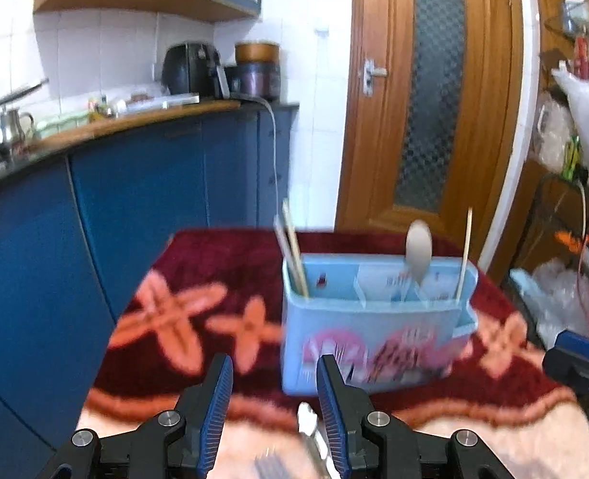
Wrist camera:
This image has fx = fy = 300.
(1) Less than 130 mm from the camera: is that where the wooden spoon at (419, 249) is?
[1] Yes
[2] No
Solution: [2] No
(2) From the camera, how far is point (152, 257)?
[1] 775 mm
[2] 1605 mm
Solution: [1] 775 mm
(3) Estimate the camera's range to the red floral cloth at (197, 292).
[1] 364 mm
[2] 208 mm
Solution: [1] 364 mm
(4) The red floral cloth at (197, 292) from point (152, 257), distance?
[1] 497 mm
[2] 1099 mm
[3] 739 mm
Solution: [1] 497 mm
